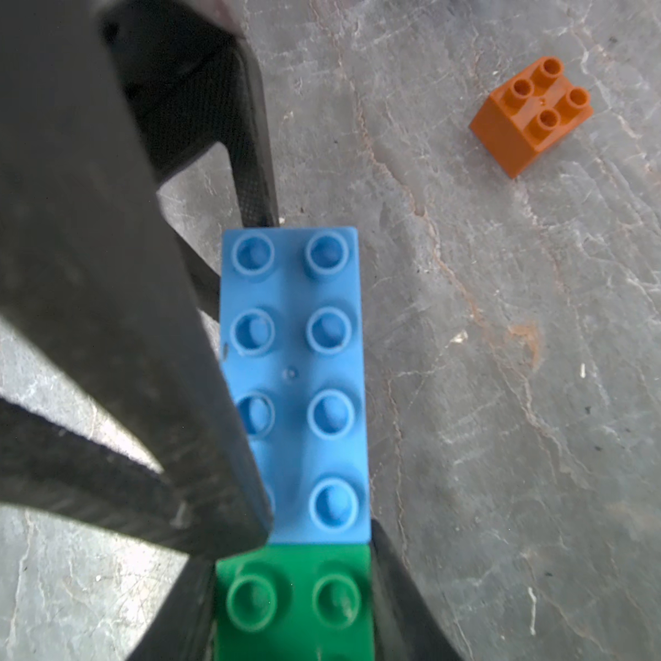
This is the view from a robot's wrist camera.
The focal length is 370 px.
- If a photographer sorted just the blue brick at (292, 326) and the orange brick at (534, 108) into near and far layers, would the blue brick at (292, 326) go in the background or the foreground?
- the foreground
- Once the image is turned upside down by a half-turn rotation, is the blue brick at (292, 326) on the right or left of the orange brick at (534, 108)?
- right
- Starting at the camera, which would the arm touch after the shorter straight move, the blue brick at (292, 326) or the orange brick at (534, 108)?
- the blue brick
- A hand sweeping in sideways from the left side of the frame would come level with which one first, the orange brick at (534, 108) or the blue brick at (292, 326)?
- the blue brick
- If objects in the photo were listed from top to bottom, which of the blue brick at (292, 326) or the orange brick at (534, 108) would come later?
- the blue brick
